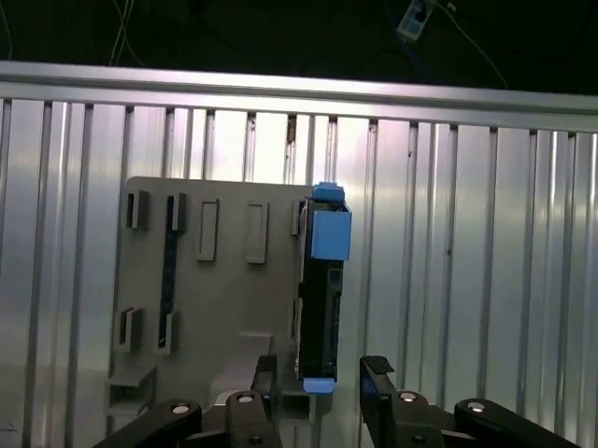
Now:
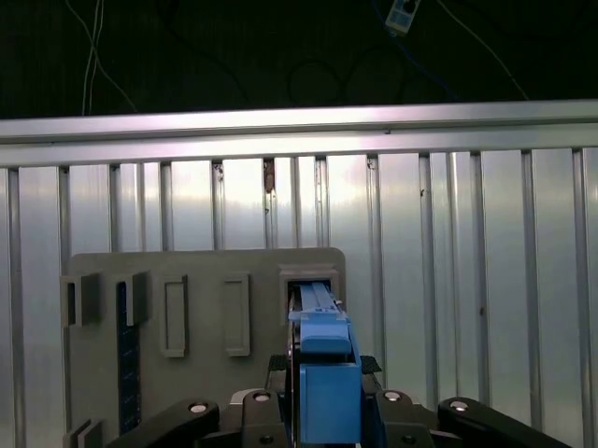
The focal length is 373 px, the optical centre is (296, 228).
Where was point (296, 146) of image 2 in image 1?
[315, 107]
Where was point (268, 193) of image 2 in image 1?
[289, 143]
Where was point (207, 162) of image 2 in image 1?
[244, 114]
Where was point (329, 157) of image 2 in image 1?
[340, 118]
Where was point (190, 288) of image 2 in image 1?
[220, 209]
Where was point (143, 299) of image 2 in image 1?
[185, 213]
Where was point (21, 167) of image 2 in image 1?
[96, 104]
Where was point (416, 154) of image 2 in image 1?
[407, 123]
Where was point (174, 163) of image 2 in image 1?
[217, 112]
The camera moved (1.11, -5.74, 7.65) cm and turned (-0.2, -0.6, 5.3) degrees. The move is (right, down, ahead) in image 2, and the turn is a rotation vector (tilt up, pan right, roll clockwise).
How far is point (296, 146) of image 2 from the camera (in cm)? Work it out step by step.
In image 1: (315, 107)
Lens distortion: small
Corrected for the turn = (315, 107) rotated by (0.2, 0.6, -5.3) degrees = (308, 104)
Parallax in y = 104 - 146 = -42 px
Pixels from centre = 104 - 228 = -124 px
Depth = (focal length · move down - pixels from centre · move ahead) / parallax = (373 · (-5.74) - (-124) · 7.65) / (-42) = (-2141.02 - (-948.6)) / (-42) = -1192.42 / (-42) = 28.4 cm
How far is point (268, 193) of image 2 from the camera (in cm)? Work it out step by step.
In image 1: (289, 143)
Lens distortion: small
Corrected for the turn = (289, 143) rotated by (0.2, 0.6, -5.3) degrees = (285, 142)
Parallax in y = 142 - 193 = -51 px
Pixels from centre = 142 - 228 = -86 px
Depth = (focal length · move down - pixels from centre · move ahead) / parallax = (373 · (-5.74) - (-86) · 7.65) / (-51) = (-2141.02 - (-657.9)) / (-51) = -1483.12 / (-51) = 29.1 cm
